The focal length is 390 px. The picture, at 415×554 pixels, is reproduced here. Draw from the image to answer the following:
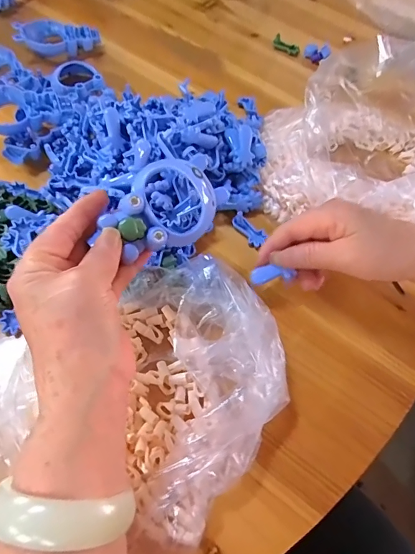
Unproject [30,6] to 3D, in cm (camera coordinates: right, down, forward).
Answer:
(-26.1, -39.7, 57.0)

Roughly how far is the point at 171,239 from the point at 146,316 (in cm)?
8.0

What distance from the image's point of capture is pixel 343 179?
36.6 cm

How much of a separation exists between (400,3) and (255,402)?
2.342 ft

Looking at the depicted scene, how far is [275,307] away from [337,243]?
0.262 ft

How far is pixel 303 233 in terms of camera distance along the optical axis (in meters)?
0.298

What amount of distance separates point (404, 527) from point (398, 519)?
0.059 feet

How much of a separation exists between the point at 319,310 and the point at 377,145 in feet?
0.785

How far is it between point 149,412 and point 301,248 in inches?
6.48

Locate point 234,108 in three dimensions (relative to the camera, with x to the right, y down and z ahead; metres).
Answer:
(0.033, -0.204, 0.470)

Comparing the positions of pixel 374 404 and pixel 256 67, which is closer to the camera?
pixel 374 404

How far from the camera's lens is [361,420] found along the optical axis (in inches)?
11.37

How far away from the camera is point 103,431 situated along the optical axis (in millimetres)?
193

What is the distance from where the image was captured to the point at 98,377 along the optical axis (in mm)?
191

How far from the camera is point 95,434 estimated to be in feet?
0.616

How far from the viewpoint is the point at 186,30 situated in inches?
23.09

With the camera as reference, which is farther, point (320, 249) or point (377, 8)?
point (377, 8)

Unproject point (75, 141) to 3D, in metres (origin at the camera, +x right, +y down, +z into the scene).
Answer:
(-0.131, -0.134, 0.384)

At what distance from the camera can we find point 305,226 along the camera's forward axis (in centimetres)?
29.7

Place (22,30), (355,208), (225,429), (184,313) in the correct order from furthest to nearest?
(22,30) > (184,313) > (355,208) > (225,429)

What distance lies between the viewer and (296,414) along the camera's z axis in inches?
11.29

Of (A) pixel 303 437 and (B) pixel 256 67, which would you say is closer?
(A) pixel 303 437

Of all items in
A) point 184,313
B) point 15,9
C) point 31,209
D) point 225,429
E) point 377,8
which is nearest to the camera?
point 225,429
